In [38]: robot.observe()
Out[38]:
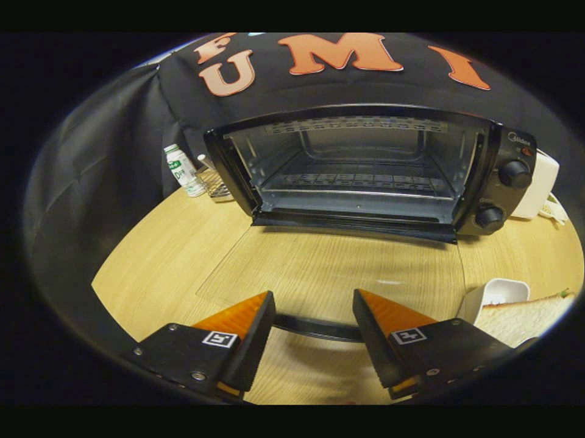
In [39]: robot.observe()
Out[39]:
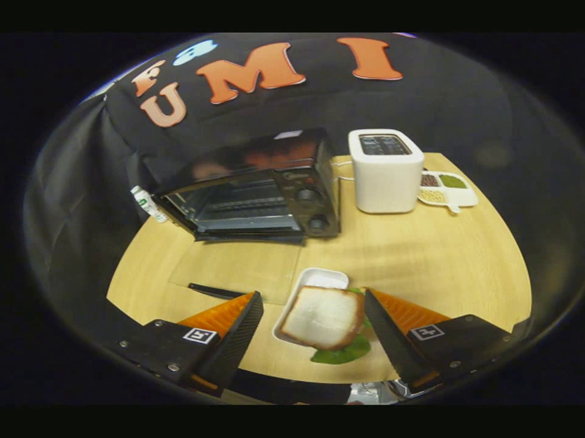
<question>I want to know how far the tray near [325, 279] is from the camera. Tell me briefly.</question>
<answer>Around 26.6 cm.</answer>
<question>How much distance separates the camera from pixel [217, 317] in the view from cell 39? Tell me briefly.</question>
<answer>9.0 cm or so.</answer>
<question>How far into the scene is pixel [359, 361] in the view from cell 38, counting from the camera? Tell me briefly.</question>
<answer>Close to 10.4 cm.</answer>
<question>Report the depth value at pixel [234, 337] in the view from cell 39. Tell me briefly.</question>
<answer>It's roughly 7.4 cm from the lens.</answer>
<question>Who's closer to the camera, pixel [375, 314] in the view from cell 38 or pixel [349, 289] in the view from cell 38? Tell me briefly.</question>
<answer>I'd say pixel [375, 314] in the view from cell 38.</answer>
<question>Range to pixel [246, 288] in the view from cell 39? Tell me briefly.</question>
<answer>That's 29.8 cm.</answer>
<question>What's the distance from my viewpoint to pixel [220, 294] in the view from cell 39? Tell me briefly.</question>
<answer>It's roughly 29.4 cm from the lens.</answer>
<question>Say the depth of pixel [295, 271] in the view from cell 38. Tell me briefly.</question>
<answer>The depth is 21.1 cm.</answer>
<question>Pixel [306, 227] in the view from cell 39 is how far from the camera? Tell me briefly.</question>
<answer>Around 29.3 cm.</answer>
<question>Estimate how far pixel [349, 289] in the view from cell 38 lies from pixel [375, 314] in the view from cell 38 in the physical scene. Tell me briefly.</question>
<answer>I get 8.5 cm.</answer>
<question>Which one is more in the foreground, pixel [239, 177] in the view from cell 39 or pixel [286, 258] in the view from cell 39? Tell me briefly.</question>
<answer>It looks like pixel [239, 177] in the view from cell 39 is nearer.</answer>
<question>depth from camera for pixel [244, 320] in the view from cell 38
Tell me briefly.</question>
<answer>About 9.2 cm from the camera.</answer>
